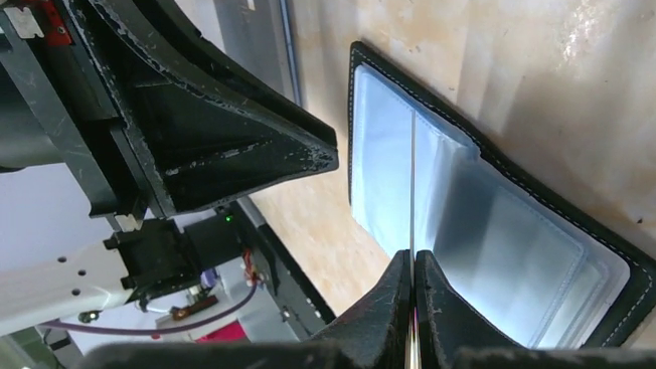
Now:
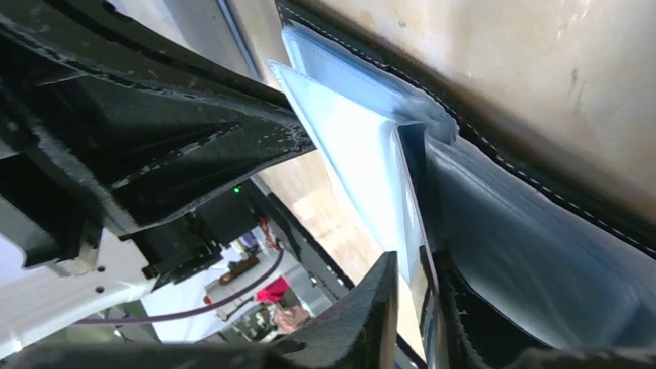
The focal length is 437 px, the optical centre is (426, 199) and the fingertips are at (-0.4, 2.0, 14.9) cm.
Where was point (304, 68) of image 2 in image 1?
[362, 105]
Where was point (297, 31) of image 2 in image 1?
[367, 71]
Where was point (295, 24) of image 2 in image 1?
[365, 66]
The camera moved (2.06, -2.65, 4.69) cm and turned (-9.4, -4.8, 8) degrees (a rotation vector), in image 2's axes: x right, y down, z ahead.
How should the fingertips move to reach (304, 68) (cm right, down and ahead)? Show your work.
In image 1: (362, 105)
Lens distortion: small
With the camera's turn undone = (362, 105) rotated by (9.4, 4.8, -8) degrees = (379, 36)
Shift in x = 379 - 304 = 75 px
Pixels from centre = 379 - 426 = -47 px
Depth = (focal length * move right - pixels from centre * move ahead) / shift = (437 * 2.06 - (-47) * 4.69) / 75 = (900.22 - (-220.43)) / 75 = 1120.65 / 75 = 14.9 cm
Right of the camera = (x - centre x) * depth / focal length = (304 - 426) * 14.9 / 437 = -4.2 cm
Down from the camera = (y - centre y) * depth / focal length = (68 - 199) * 14.9 / 437 = -4.5 cm
From the fingertips = (right, down, depth) - fingertips = (-4.2, -4.5, 14.9) - (-0.4, 2.0, 14.9) = (-3.8, -6.5, 0.0) cm
If I closed now, would that point be between the fingertips? no
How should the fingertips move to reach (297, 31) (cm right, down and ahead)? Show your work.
In image 1: (367, 71)
Lens distortion: small
With the camera's turn undone = (367, 71) rotated by (9.4, 4.8, -8) degrees = (378, -2)
Shift in x = 378 - 297 = 81 px
Pixels from centre = 378 - 426 = -48 px
Depth = (focal length * move right - pixels from centre * move ahead) / shift = (437 * 2.06 - (-48) * 4.69) / 81 = (900.22 - (-225.12)) / 81 = 1125.34 / 81 = 13.9 cm
Right of the camera = (x - centre x) * depth / focal length = (297 - 426) * 13.9 / 437 = -4.1 cm
Down from the camera = (y - centre y) * depth / focal length = (31 - 199) * 13.9 / 437 = -5.3 cm
From the fingertips = (right, down, depth) - fingertips = (-4.1, -5.3, 13.9) - (-0.4, 2.0, 14.9) = (-3.7, -7.3, -1.0) cm
If I closed now, would that point be between the fingertips? no
